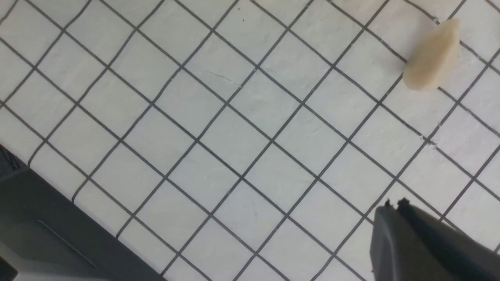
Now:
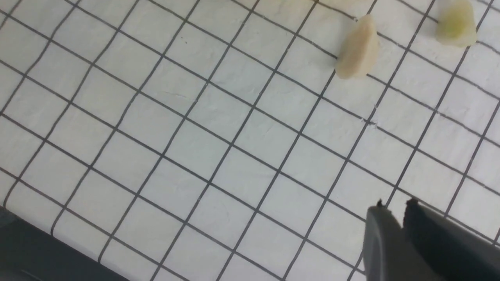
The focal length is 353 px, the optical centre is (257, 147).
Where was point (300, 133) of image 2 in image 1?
[348, 141]
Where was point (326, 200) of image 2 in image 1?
[364, 218]
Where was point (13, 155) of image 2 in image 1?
[42, 115]
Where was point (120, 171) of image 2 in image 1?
[150, 150]
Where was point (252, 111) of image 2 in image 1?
[300, 108]
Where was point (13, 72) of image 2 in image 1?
[51, 25]
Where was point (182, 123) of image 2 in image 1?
[223, 110]
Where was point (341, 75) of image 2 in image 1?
[409, 85]
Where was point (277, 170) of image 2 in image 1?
[316, 177]
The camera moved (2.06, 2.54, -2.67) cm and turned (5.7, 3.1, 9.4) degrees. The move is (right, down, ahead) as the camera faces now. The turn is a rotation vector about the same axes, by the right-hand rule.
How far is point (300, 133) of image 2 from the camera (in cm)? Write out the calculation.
Same point in image 1: (348, 141)
Lens distortion: small
With the camera's turn undone = (348, 141) rotated by (-5.7, -3.1, -9.4) degrees = (329, 163)
Parallax in y = 163 − 133 = 30 px
Pixels from centre = 163 − 147 = 16 px
Depth = (focal length × move down − pixels from centre × move ahead) ÷ parallax = (353 × 2.54 − 16 × (-2.67)) ÷ 30 = (896.62 − (-42.72)) ÷ 30 = 939.34 ÷ 30 = 31.3 cm
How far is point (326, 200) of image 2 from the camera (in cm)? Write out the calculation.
Same point in image 1: (364, 218)
Lens distortion: small
With the camera's turn undone = (364, 218) rotated by (-5.7, -3.1, -9.4) degrees = (359, 237)
Parallax in y = 237 − 200 = 37 px
Pixels from centre = 237 − 147 = 90 px
Depth = (focal length × move down − pixels from centre × move ahead) ÷ parallax = (353 × 2.54 − 90 × (-2.67)) ÷ 37 = (896.62 − (-240.3)) ÷ 37 = 1136.92 ÷ 37 = 30.7 cm
